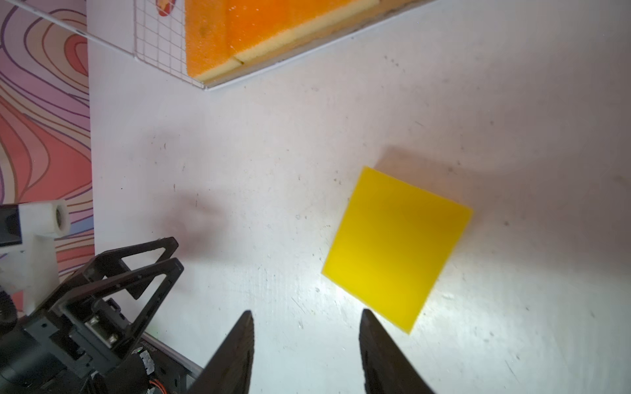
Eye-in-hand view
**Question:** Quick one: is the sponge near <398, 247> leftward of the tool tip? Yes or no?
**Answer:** No.

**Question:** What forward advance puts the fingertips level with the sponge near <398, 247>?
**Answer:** 2.2 in.

